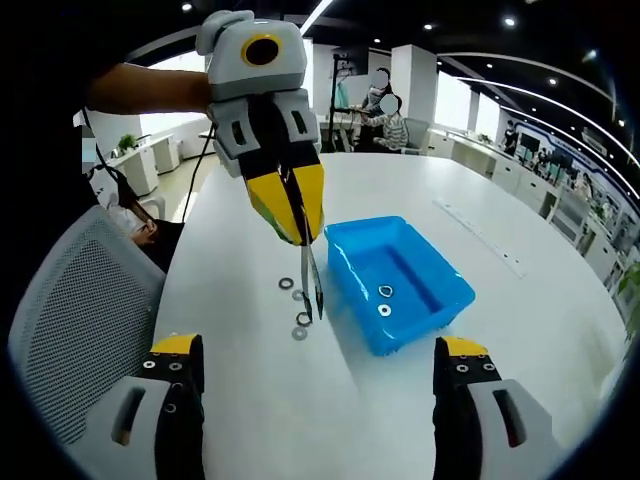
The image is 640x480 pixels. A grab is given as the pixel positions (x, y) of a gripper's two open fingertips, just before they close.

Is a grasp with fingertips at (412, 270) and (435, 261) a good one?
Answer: Yes

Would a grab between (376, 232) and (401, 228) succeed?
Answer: No

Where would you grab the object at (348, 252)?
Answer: [[323, 286], [358, 269]]

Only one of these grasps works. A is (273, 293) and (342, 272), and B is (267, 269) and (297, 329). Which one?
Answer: A

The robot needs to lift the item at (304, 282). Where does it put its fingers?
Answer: [[287, 282], [323, 272]]

